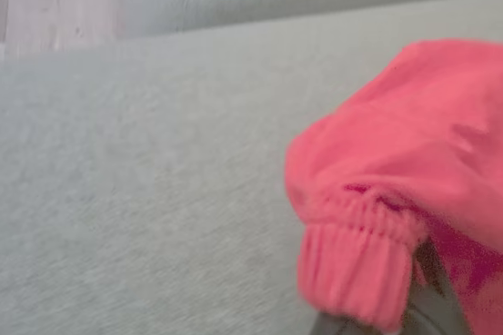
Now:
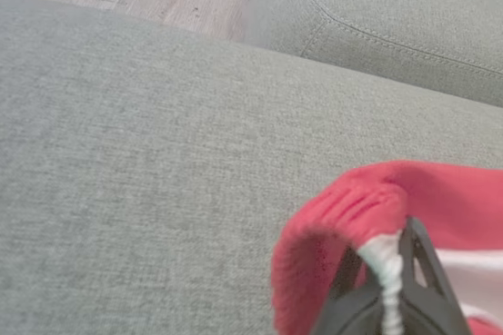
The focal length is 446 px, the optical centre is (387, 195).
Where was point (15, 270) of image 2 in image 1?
[55, 207]
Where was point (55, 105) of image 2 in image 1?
[24, 124]
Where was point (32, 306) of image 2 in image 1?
[74, 218]
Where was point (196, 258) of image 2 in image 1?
[153, 169]
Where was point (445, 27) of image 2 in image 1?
out of view
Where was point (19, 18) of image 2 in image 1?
out of view
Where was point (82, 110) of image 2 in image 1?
[42, 121]
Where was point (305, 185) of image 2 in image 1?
[204, 111]
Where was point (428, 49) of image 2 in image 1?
out of view
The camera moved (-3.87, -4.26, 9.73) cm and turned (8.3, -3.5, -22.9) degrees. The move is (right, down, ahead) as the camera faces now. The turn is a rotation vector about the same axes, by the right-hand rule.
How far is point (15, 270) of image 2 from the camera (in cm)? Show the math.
Match in image 1: (55, 207)
Lens distortion: too large to triangulate
Depth ≈ 11.3 cm
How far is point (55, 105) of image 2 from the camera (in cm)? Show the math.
Match in image 1: (24, 124)
Lens distortion: too large to triangulate
Depth ≈ 16.1 cm
